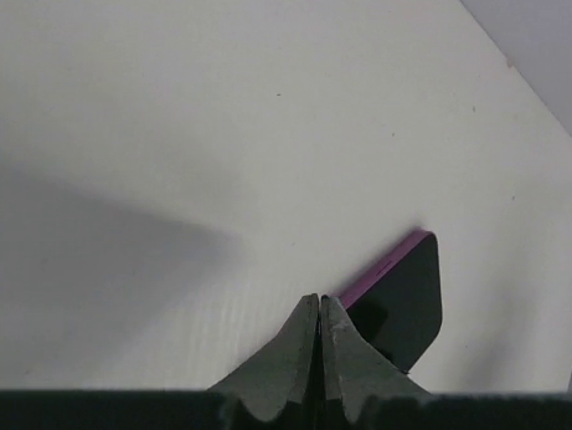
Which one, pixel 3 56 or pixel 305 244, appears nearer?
pixel 3 56

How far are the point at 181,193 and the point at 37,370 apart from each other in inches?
2.45

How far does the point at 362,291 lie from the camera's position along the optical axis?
21.5cm

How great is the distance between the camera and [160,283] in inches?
5.95

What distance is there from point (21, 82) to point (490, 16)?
9.31 inches

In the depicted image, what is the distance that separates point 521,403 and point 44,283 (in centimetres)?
12.4

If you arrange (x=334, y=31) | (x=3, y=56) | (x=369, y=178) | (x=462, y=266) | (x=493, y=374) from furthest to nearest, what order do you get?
1. (x=493, y=374)
2. (x=462, y=266)
3. (x=369, y=178)
4. (x=334, y=31)
5. (x=3, y=56)

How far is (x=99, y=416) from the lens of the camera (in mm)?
33

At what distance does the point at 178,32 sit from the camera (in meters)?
0.15

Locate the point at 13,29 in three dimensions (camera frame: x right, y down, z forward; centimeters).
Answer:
(-6.1, -4.1, 11.7)

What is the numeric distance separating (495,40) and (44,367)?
11.16 inches

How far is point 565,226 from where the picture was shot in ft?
1.53

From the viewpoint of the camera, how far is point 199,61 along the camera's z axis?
5.95 inches

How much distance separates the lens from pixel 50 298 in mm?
129

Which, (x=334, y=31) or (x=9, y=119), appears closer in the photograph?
(x=9, y=119)

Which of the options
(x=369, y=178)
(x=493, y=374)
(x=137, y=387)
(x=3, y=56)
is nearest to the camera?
(x=3, y=56)

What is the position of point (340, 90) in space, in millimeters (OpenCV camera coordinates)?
(22, -50, 199)

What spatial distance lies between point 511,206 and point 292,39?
248 mm

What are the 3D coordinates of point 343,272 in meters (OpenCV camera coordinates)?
(0.026, 0.026, 0.215)

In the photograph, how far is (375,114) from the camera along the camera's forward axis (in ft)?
0.71

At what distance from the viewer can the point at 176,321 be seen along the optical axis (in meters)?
0.16

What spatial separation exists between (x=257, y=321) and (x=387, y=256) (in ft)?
0.28
